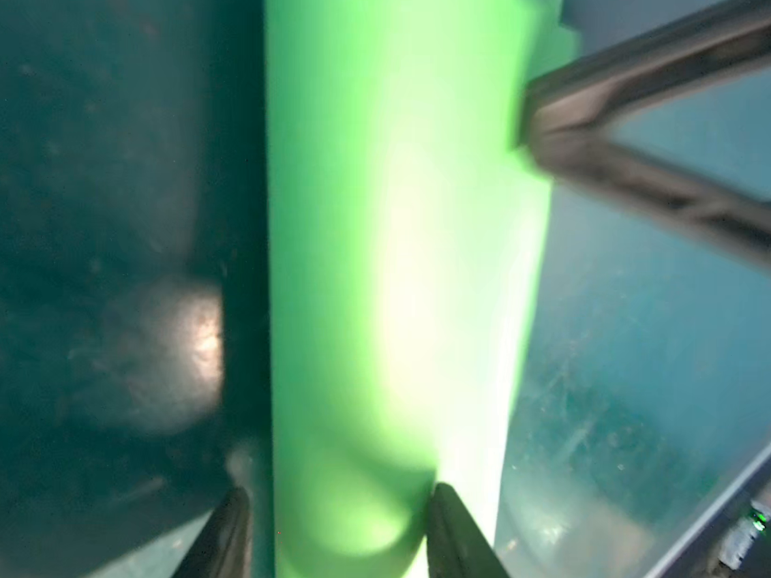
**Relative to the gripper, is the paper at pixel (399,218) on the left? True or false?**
false

